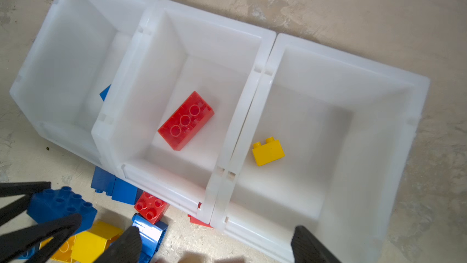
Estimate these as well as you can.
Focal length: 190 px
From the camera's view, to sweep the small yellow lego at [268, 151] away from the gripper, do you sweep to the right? Yes
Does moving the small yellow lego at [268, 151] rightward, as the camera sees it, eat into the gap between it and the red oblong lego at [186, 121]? No
